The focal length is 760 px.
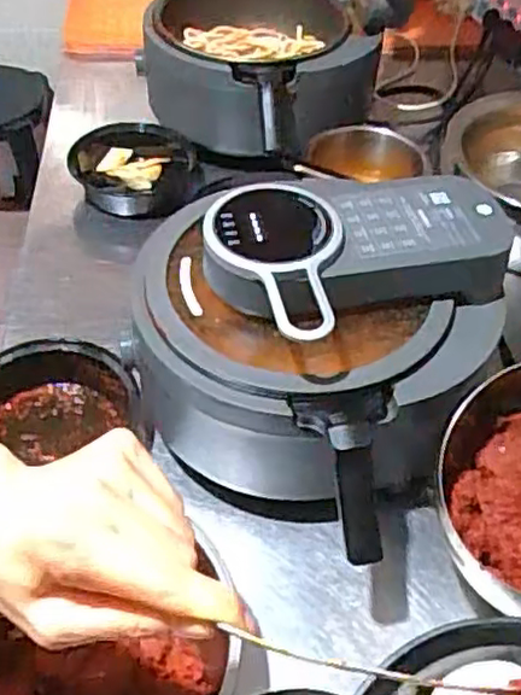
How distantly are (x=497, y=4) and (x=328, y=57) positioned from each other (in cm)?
45.7

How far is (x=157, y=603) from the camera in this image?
1.018 ft

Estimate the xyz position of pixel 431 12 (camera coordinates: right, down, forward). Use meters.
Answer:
(0.324, -0.634, 1.396)

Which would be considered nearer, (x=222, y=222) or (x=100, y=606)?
(x=100, y=606)

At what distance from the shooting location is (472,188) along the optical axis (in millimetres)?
695

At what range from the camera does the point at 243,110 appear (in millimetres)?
998

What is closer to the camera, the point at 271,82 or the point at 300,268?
the point at 300,268

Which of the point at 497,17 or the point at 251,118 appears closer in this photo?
the point at 251,118

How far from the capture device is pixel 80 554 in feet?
0.990

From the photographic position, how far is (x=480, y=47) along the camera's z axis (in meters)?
1.279

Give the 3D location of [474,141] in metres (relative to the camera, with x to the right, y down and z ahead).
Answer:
(0.296, -0.285, 1.034)

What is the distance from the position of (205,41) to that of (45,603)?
0.980m

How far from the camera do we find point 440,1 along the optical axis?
54.28 inches

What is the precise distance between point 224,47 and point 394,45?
0.407 metres

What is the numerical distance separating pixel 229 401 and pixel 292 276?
0.113m

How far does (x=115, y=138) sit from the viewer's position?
1.075 meters

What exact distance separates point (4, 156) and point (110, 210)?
4.360 ft

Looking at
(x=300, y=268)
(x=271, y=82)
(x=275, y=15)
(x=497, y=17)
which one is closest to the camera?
(x=300, y=268)

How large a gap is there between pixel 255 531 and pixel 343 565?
0.085 metres

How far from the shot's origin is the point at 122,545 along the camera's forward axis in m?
0.312

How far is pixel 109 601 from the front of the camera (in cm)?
31.9

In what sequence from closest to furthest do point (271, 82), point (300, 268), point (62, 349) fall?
1. point (300, 268)
2. point (62, 349)
3. point (271, 82)

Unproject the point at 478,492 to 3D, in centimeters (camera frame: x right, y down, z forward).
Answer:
(18.9, 12.5, 67.6)
